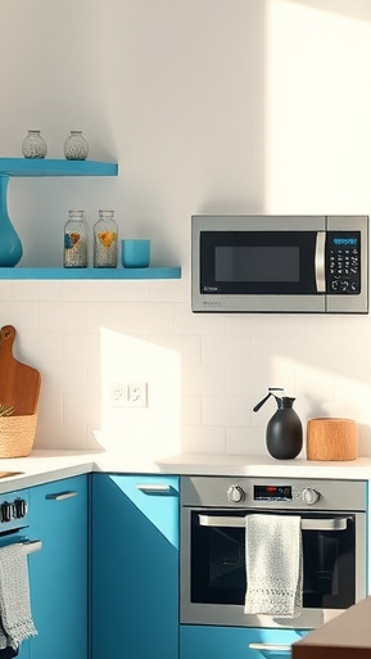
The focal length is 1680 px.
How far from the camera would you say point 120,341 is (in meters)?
6.88

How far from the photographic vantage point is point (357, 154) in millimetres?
6640

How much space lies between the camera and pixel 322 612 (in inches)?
243

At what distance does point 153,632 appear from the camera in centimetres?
635

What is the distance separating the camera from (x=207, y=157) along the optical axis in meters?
6.78

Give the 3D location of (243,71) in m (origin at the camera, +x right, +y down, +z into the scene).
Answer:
(0.23, -1.03, 6.74)

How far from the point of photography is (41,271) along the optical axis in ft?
21.6

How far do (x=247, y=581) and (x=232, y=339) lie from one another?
1.04 metres

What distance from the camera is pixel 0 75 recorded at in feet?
23.0

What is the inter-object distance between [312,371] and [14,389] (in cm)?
123

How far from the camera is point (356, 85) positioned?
21.8 ft

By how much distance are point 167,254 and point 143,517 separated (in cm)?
112

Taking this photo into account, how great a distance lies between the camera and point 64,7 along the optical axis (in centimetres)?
693

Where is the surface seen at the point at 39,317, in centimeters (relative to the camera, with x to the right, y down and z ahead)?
(-61, -5, 698)

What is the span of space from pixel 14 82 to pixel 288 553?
2.31 metres

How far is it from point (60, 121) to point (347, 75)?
1200 millimetres

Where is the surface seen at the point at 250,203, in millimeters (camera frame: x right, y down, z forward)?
(261, -502, 6725)

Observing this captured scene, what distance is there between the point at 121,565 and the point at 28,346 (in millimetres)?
1120
